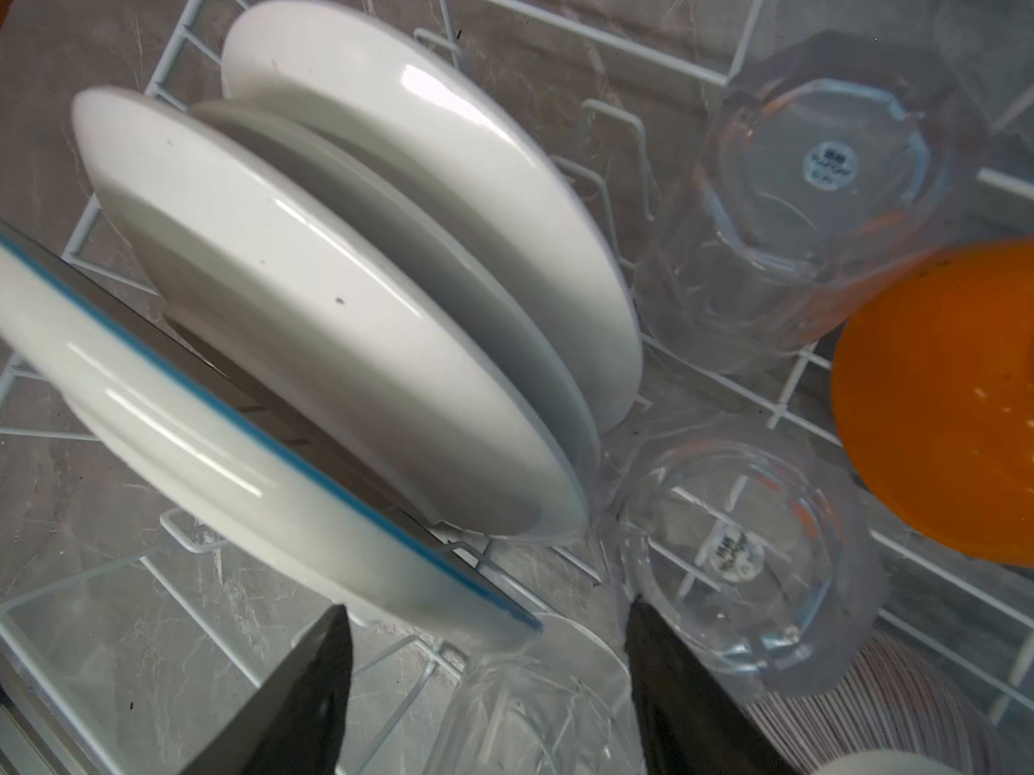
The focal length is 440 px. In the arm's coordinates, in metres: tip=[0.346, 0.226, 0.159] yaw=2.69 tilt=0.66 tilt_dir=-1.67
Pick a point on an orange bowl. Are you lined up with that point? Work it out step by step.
Orange bowl: at (978, 366)
Spot straight below the gripper: (499, 603)
Error right in the image ≈ 0.151 m
Error up in the image ≈ 0.061 m
Image right, in the arm's axes = (cos(yaw), sin(yaw)) = (cos(2.69), sin(2.69)) = (-0.900, 0.436)
Image up, in the arm's axes = (-sin(yaw), cos(yaw)) = (-0.436, -0.900)
Move = error right × image right + error up × image up = 0.151 × (-0.900, 0.436) + 0.061 × (-0.436, -0.900) = (-0.162, 0.011) m
New position = tip + move = (0.346, 0.226) + (-0.162, 0.011) = (0.184, 0.237) m
Length of the move = √((-0.162)² + 0.011²) = 0.162 m
Lined up (within 0.02 m)? 0.162 ≥ 0.02, so no
